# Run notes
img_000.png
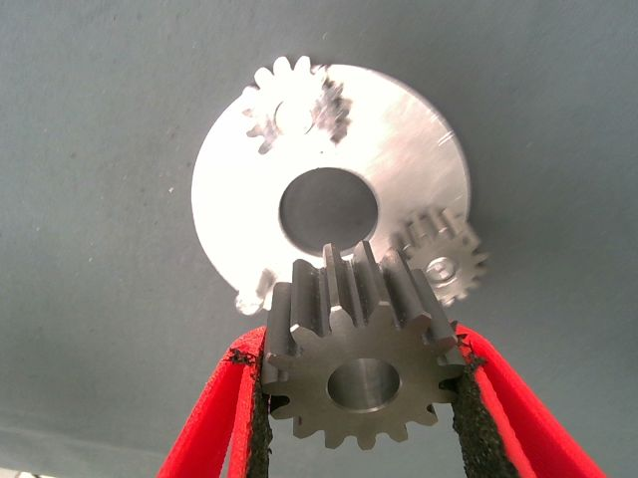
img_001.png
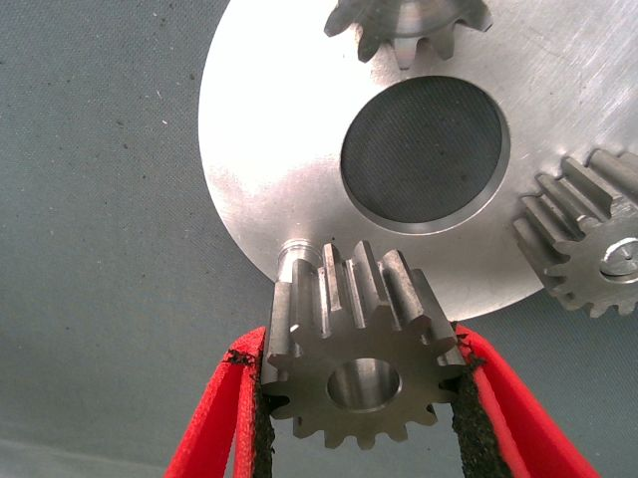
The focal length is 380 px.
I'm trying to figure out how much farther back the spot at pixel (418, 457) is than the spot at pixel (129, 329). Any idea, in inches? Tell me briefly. Around 1.9 inches, I think.
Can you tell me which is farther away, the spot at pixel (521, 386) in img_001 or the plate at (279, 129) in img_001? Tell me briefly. The plate at (279, 129) in img_001, it's more distant.
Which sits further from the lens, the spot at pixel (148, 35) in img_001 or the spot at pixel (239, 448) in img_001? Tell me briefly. The spot at pixel (148, 35) in img_001 is further.
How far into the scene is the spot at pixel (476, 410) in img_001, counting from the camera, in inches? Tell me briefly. It's roughly 2.8 inches from the lens.
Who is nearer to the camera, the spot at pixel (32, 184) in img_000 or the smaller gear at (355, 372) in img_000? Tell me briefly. That would be the smaller gear at (355, 372) in img_000.
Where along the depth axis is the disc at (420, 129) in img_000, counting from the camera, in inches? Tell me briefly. Somewhere near 6.8 inches.
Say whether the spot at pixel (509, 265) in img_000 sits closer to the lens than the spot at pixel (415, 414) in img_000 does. no
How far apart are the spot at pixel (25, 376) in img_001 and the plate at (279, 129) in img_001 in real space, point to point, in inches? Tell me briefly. Looks like 7.5 inches.
